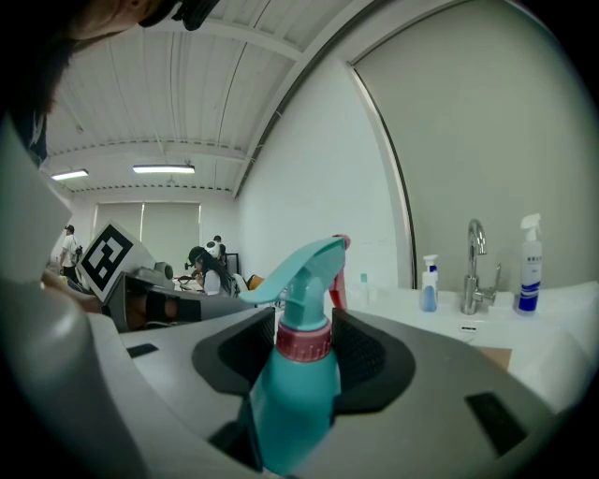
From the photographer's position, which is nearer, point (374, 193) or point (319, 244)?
point (319, 244)

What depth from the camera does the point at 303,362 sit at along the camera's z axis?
78 mm

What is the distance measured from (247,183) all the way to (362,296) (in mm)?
3014

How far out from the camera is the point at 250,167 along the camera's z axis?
2642 mm

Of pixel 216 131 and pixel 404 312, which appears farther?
pixel 216 131

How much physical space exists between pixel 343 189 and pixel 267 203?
1214 millimetres

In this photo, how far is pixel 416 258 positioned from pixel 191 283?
13.631ft

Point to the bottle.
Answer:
(295, 375)

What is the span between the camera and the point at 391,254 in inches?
19.92

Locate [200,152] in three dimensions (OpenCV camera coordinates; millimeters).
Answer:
(-1707, -1456, 1891)

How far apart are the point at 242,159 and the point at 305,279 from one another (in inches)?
112.27

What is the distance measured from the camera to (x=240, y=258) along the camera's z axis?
10.967ft

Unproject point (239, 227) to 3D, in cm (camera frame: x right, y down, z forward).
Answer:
(-160.5, -27.5, 348.1)

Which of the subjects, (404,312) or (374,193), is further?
(374,193)

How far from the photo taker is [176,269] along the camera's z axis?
2.968 metres

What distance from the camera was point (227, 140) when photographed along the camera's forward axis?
195.2 cm

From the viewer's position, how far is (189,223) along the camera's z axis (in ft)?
10.663

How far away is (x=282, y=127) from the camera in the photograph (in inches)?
56.07
